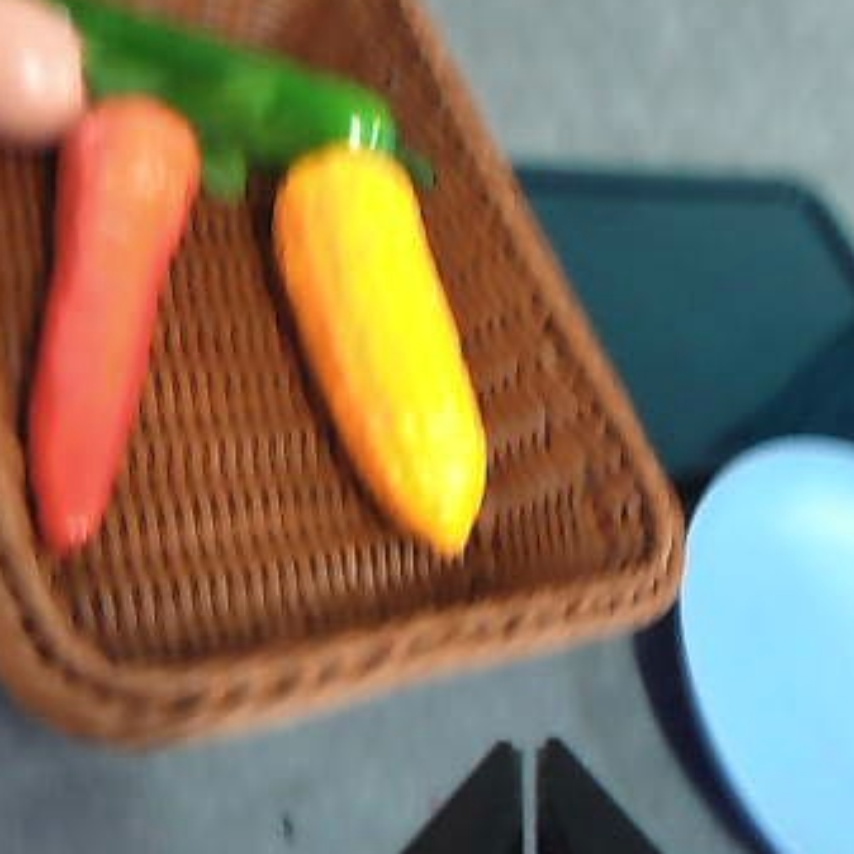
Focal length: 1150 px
TCP to the long orange-yellow corn cob along tool axis (cm): 24.0
claw tip to the brown woven wicker basket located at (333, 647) distance (cm): 16.2
L/R of the long orange-yellow corn cob w.r.t. gripper: left
